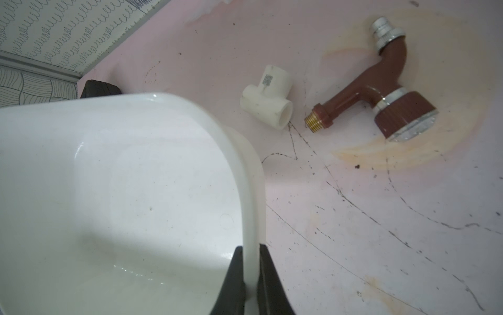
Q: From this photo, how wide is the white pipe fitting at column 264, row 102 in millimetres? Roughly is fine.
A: 57 mm
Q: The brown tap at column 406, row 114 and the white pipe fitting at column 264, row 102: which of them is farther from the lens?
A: the white pipe fitting
